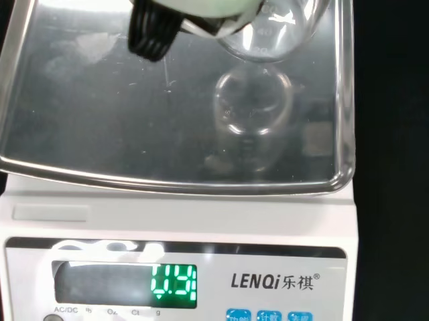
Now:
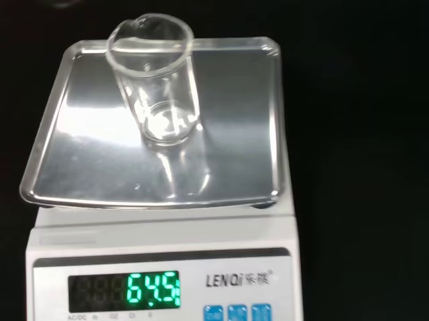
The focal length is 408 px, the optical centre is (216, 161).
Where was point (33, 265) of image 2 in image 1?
[6, 245]
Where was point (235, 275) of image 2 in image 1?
[270, 276]
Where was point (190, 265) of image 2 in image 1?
[213, 259]
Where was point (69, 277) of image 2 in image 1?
[53, 262]
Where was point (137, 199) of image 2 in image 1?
[144, 172]
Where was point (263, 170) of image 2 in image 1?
[323, 142]
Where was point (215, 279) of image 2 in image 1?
[243, 279]
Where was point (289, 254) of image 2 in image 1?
[344, 256]
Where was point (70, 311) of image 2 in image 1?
[57, 301]
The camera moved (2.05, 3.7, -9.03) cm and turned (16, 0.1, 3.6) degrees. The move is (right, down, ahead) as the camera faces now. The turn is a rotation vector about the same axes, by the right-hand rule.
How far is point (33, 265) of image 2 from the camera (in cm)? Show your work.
Match in image 1: (6, 245)
Lens distortion: small
Without the rotation = (6, 245) rotated by (-16, -0.1, -3.6) degrees = (-8, 390)
Disparity in y = 390 - 265 = 125 px
Pixels from centre = 390 - 161 = 229 px
Depth = (focal length * move down - pixels from centre * move ahead) / disparity = (408 * 3.7 - 229 * (-9.03)) / 125 = (1509.6 - (-2067.87)) / 125 = 3577.47 / 125 = 28.6 cm
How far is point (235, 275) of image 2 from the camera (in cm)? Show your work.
Match in image 1: (270, 276)
Lens distortion: small
Without the rotation = (270, 276) rotated by (-16, -0.1, -3.6) degrees = (288, 409)
Disparity in y = 409 - 275 = 134 px
Pixels from centre = 409 - 161 = 248 px
Depth = (focal length * move down - pixels from centre * move ahead) / disparity = (408 * 3.7 - 248 * (-9.03)) / 134 = (1509.6 - (-2239.44)) / 134 = 3749.04 / 134 = 28.0 cm
